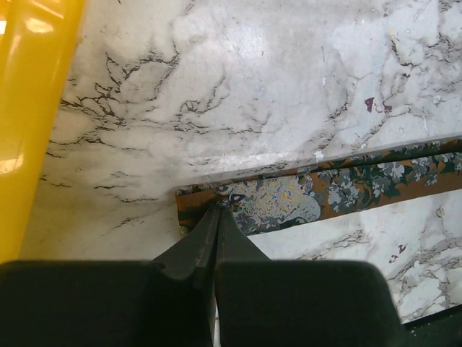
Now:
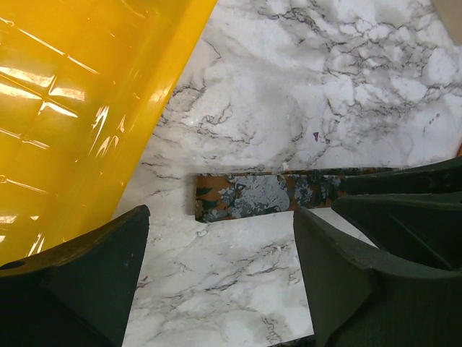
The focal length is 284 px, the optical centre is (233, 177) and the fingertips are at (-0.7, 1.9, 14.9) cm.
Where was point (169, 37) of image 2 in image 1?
out of view
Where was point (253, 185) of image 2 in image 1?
[258, 194]
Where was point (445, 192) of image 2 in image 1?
out of view
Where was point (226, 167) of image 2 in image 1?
[226, 172]
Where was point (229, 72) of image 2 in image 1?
[218, 21]
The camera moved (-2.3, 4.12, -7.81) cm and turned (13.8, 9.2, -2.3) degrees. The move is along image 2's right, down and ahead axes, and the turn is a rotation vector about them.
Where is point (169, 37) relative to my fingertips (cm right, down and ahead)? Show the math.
In image 1: out of view, so can't triangulate
Depth by eye ≈ 13.7 cm
Right of the camera = (x − centre x) × depth ÷ focal length = (169 − 233) × 13.7 ÷ 284 = -3.1 cm
Down from the camera = (y − centre y) × depth ÷ focal length = (37 − 177) × 13.7 ÷ 284 = -6.8 cm
Offset = (right, down, depth) − fingertips = (-3.1, -6.8, 13.7) − (-0.7, 1.9, 14.9) = (-2.4, -8.7, -1.2) cm
Between the fingers? no
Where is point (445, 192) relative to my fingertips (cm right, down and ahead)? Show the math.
In image 1: out of view, so can't triangulate
Depth by eye ≈ 20.1 cm
Right of the camera ≈ 15.2 cm
Down from the camera ≈ 1.1 cm
Offset = (right, down, depth) − fingertips = (15.2, 1.1, 20.1) − (-0.7, 1.9, 14.9) = (15.9, -0.8, 5.2) cm
Between the fingers? no
